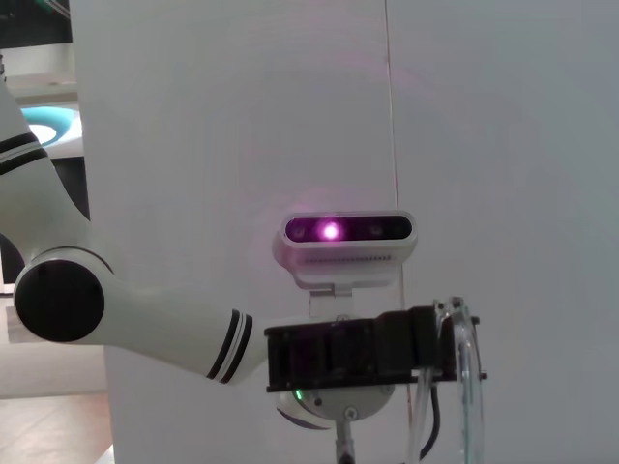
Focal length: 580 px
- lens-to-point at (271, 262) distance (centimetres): 74
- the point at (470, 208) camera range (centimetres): 73
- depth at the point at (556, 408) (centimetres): 74
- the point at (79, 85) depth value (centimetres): 73
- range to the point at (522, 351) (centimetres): 74
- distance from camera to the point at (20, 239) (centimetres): 43
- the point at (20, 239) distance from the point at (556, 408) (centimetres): 64
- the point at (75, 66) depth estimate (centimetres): 73
